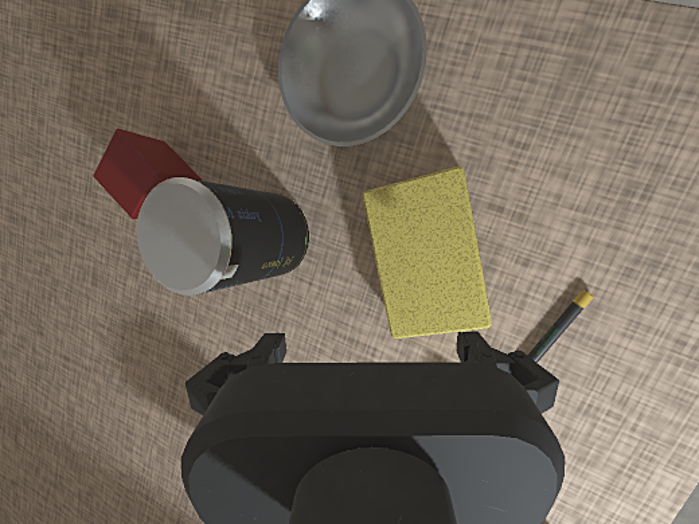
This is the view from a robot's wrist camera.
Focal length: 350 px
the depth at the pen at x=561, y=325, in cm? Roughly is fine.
24 cm

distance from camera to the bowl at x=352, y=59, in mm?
281 mm

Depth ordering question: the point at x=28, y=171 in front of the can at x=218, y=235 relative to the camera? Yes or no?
no

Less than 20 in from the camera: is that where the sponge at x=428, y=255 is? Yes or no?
yes

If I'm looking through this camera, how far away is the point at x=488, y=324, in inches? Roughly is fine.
9 in

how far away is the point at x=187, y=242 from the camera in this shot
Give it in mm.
220 mm

